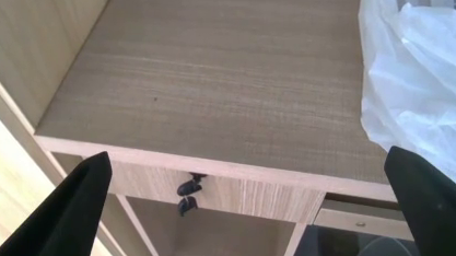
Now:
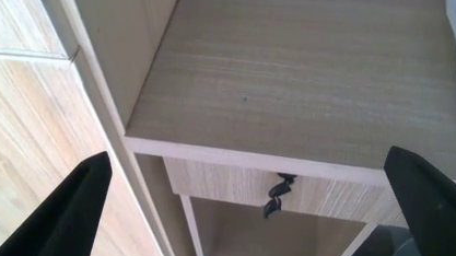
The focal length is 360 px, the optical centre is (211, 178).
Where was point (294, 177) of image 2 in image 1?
[203, 176]
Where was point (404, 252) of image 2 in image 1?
[369, 252]
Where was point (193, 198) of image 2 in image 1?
[128, 198]
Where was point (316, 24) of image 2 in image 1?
[239, 26]
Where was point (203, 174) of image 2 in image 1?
[123, 172]
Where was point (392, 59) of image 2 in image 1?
[306, 60]
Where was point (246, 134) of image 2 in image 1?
[150, 132]
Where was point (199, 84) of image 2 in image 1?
[114, 85]
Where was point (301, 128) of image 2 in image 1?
[204, 127]
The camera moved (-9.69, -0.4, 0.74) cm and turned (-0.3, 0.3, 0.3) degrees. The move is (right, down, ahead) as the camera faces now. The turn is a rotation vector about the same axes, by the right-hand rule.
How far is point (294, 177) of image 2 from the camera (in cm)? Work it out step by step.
Match in image 1: (203, 176)
Lens distortion: small
Without the rotation = (203, 176) rotated by (0.3, -0.3, -0.3) degrees = (201, 174)
Parallax in x = 201 - 294 = -93 px
Pixels from centre = 201 - 211 = -10 px
Depth = (focal length * move right - pixels from centre * move ahead) / parallax = (360 * (-9.69) - (-10) * 0.74) / (-93) = (-3488.4 - (-7.4)) / (-93) = -3481 / (-93) = 37.4 cm
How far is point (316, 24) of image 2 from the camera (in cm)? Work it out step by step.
Match in image 1: (239, 26)
Lens distortion: small
Without the rotation = (239, 26) rotated by (0.3, -0.3, -0.3) degrees = (236, 24)
Parallax in x = 236 - 316 = -80 px
Pixels from centre = 236 - 211 = 25 px
Depth = (focal length * move right - pixels from centre * move ahead) / parallax = (360 * (-9.69) - 25 * 0.74) / (-80) = (-3488.4 - 18.5) / (-80) = -3506.9 / (-80) = 43.8 cm
